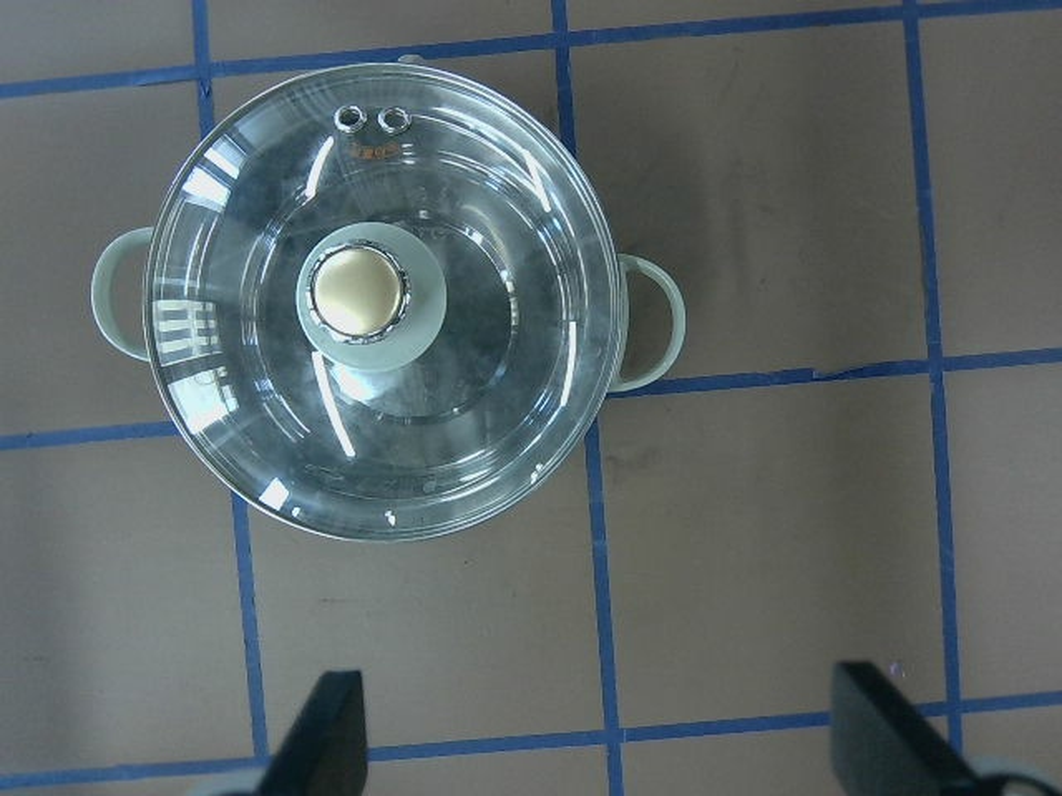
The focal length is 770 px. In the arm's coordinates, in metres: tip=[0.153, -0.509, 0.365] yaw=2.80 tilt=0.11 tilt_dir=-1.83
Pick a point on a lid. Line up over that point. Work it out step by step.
Lid: at (385, 315)
Going straight down, the gripper lands at: (560, 491)
Error right in the picture ≈ -0.076 m
Error up in the picture ≈ 0.098 m
Picture right, in the arm's axes = (cos(yaw), sin(yaw)) = (cos(2.80), sin(2.80)) = (-0.942, 0.335)
Picture up, in the arm's axes = (-sin(yaw), cos(yaw)) = (-0.335, -0.942)
Move = error right · picture right + error up · picture up = -0.076 · (-0.942, 0.335) + 0.098 · (-0.335, -0.942) = (0.039, -0.118) m
New position = tip + move = (0.153, -0.509) + (0.039, -0.118) = (0.192, -0.627) m
Length of the move = √(0.039² + (-0.118)²) = 0.124 m
Lined up before moving (within 0.02 m)? 0.124 ≥ 0.02, so no
